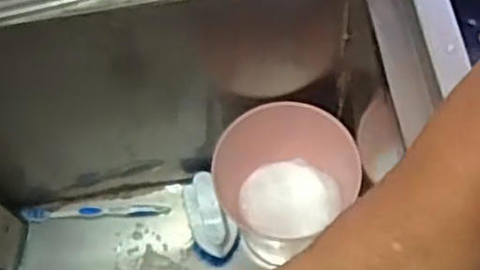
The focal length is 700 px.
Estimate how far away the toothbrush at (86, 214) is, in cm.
88.2
